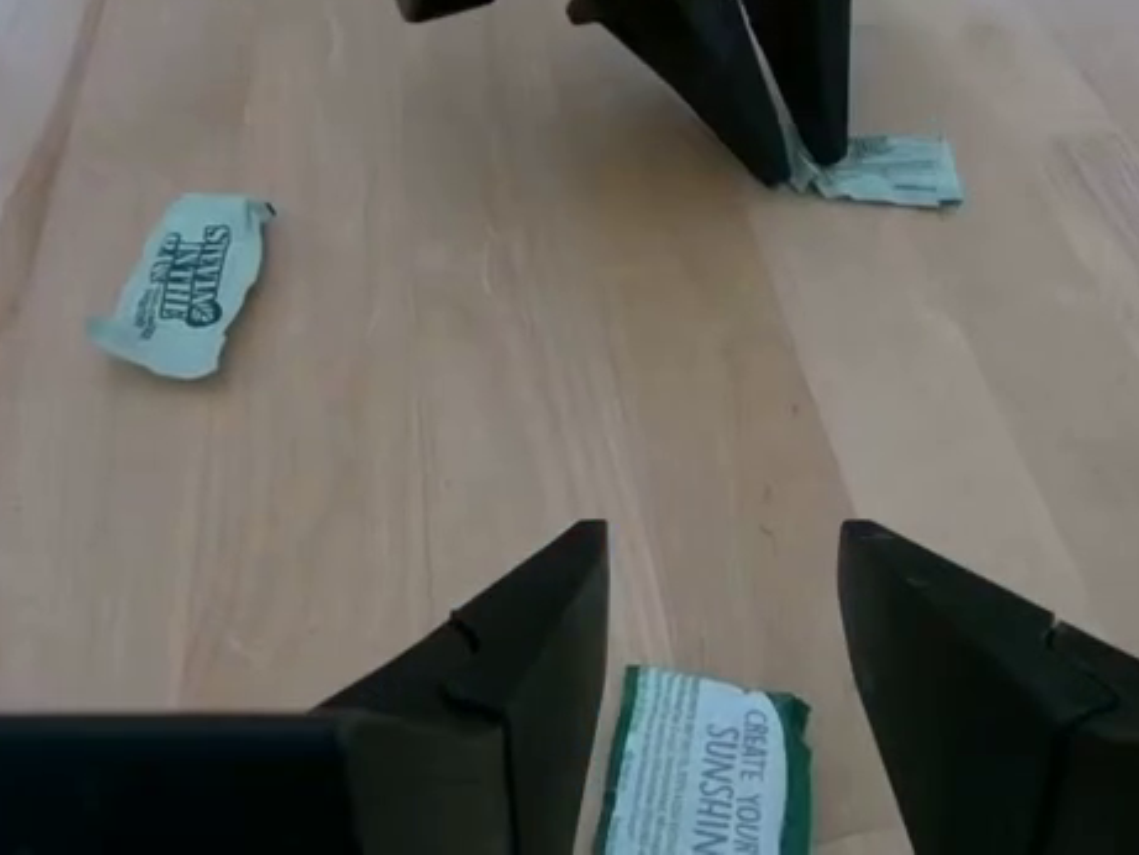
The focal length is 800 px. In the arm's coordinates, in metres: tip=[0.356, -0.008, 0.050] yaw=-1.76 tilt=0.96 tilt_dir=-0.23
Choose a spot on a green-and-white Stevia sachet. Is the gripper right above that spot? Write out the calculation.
Green-and-white Stevia sachet: pixel (707, 772)
Going straight down, the gripper lands at: (683, 676)
Gap right in the picture ≈ 0.004 m
Gap up in the picture ≈ -0.017 m
Picture right, in the arm's axes = (cos(yaw), sin(yaw)) = (cos(-1.76), sin(-1.76)) = (-0.188, -0.982)
Picture up, in the arm's axes = (-sin(yaw), cos(yaw)) = (0.982, -0.188)
Move = gap right × picture right + gap up × picture up = 0.004 × (-0.188, -0.982) + (-0.017) × (0.982, -0.188) = (-0.017, -0.001) m
Target = tip + move = (0.356, -0.008) + (-0.017, -0.001) = (0.339, -0.009) m
Distance to move = √((-0.017)² + (-0.001)²) = 0.017 m
Lined up (within 0.02 m)? 0.017 < 0.02, so yes
